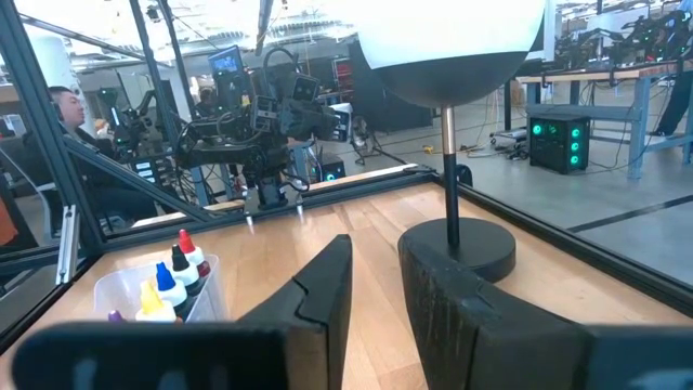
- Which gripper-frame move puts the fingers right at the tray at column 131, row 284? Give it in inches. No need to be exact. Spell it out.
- Left ten inches, down seven inches, forward ten inches.
